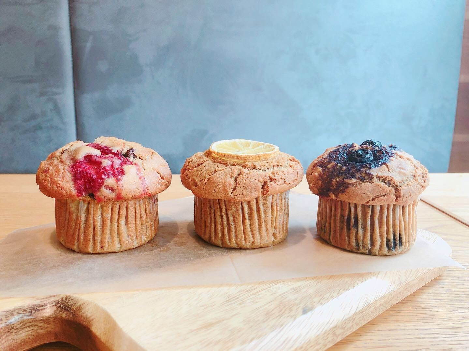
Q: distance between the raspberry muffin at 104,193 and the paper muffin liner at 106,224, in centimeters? 2.5 cm
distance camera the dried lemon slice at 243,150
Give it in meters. 0.404 m
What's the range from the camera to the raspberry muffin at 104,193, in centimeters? 36.6 cm
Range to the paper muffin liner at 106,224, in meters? 0.381 m
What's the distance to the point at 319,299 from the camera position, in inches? 13.0 in
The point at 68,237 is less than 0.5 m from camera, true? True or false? true
